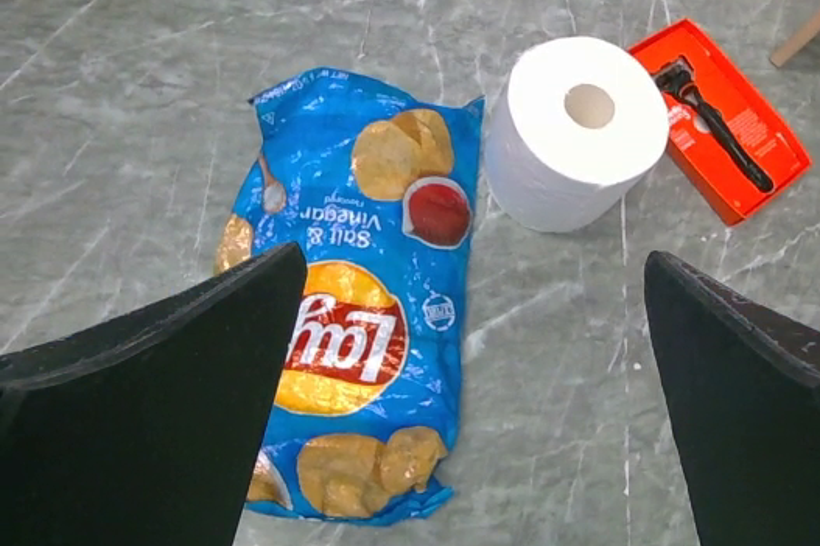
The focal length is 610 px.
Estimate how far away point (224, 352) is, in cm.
10.7
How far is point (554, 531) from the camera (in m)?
0.394
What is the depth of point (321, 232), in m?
0.400
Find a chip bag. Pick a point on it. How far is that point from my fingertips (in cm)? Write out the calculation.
Where the fingertips would meet: at (471, 263), depth ~ 14.9 cm
Chip bag: at (361, 178), depth ~ 41.7 cm
Ahead = object depth - fingertip depth = 41.7 - 14.9 = 26.8 cm
Right of the fingertips ~ -8.6 cm
Down from the fingertips ~ -2.6 cm
Straight-line distance = sqrt(ahead**2 + right**2 + down**2) = sqrt(26.8**2 + (-8.6)**2 + (-2.6)**2) = 28.3 cm
